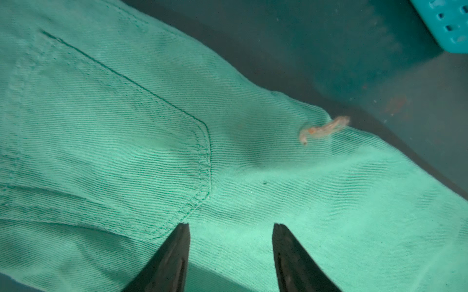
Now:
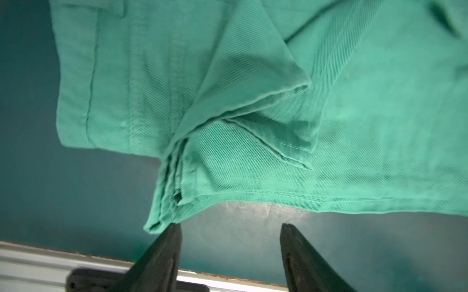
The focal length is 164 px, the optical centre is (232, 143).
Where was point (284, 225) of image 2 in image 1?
on the gripper
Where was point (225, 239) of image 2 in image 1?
out of view
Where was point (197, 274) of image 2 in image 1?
out of view
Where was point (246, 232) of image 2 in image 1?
out of view
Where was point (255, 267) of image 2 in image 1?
out of view
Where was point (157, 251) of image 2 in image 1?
on the gripper
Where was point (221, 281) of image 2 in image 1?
out of view
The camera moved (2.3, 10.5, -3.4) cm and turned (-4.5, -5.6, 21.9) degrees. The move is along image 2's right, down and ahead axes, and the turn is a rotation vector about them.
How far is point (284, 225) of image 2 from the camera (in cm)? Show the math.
Same point in image 1: it moves with the camera, so can't triangulate
Depth by eye ≈ 9.7 cm
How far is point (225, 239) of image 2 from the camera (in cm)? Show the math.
Same point in image 1: out of view, so can't triangulate
Depth by eye ≈ 23.2 cm
